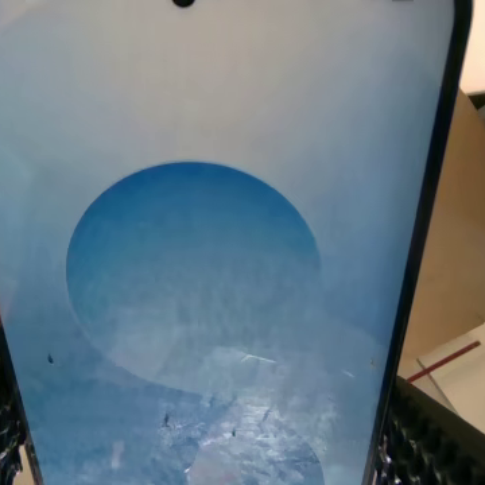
Input: Quick one: fingertip distance to the phone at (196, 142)?
Output: 2.2 inches
